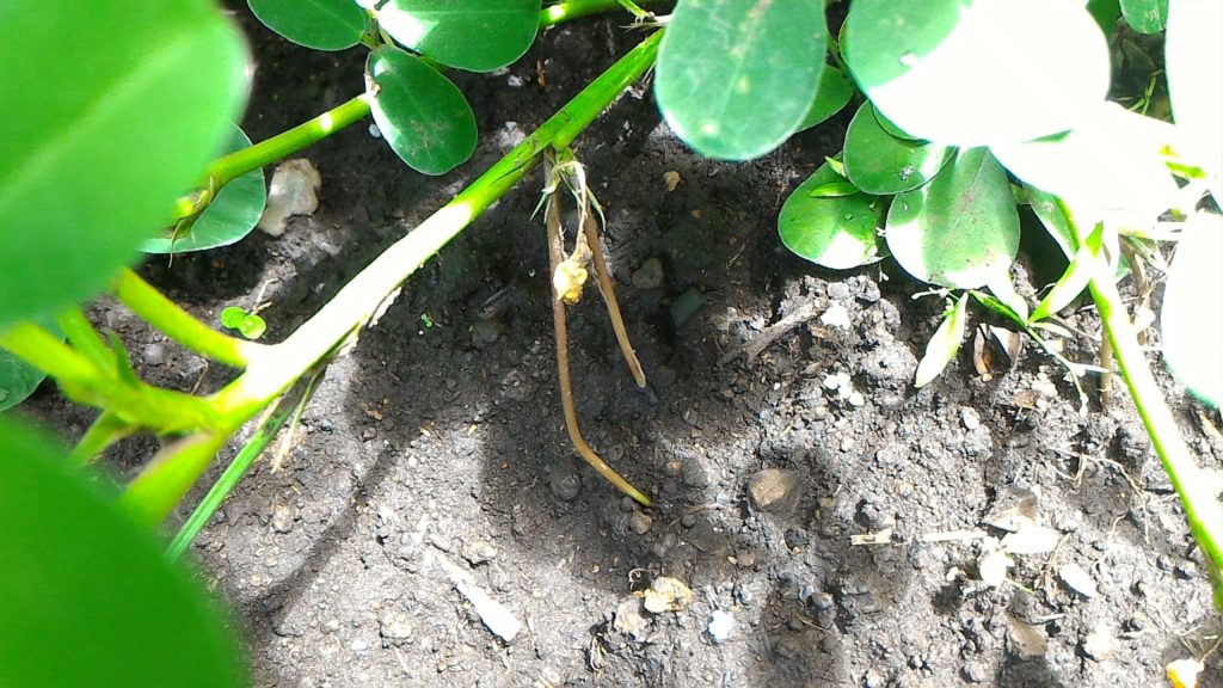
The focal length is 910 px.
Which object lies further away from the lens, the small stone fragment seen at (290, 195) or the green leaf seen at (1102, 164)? The small stone fragment.
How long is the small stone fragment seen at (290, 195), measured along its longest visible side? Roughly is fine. Roughly 1 inch.
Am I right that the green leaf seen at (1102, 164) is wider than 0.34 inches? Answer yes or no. Yes.
